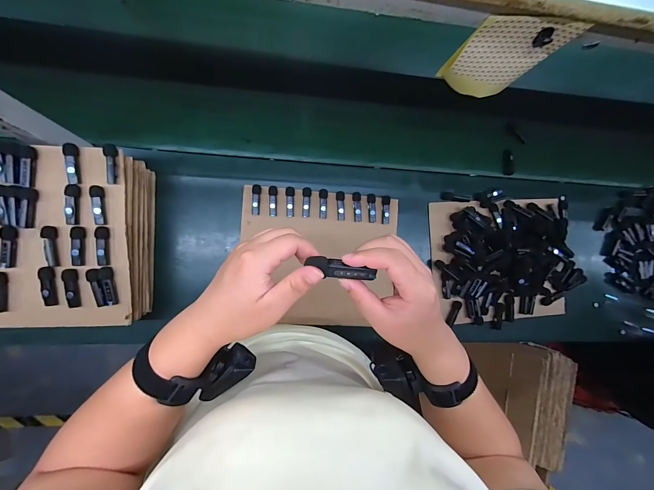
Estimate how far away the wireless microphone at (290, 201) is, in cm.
64.4
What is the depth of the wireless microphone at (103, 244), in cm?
48.4
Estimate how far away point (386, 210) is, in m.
0.668
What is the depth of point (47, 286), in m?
0.467
